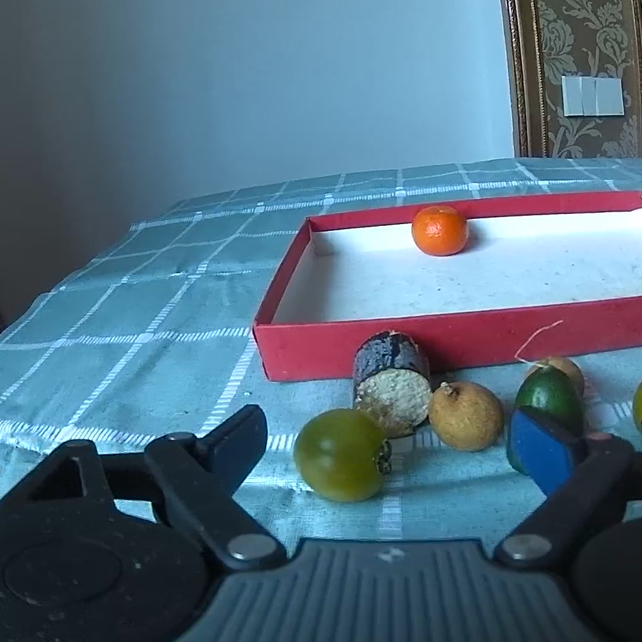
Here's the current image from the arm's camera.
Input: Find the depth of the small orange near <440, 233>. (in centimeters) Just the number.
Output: 35
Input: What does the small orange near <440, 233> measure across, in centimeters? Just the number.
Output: 4
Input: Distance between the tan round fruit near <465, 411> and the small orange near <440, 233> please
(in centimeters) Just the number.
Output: 20
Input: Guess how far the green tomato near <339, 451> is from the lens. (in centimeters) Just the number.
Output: 15
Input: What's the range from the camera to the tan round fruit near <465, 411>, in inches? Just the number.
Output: 7
